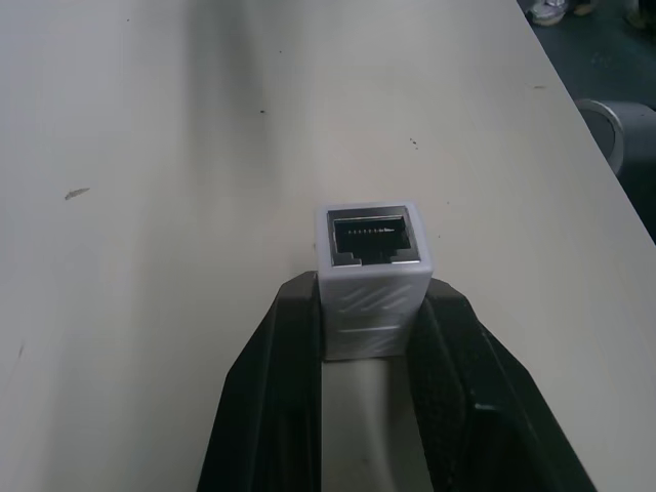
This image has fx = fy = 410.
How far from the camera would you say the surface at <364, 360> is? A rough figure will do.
~9 cm

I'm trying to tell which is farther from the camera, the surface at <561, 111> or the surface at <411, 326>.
the surface at <561, 111>

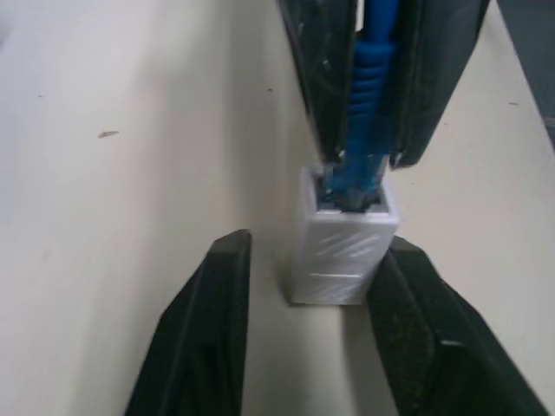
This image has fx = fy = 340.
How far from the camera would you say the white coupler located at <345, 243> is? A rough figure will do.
~8 cm

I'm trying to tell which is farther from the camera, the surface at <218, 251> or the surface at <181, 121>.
the surface at <181, 121>

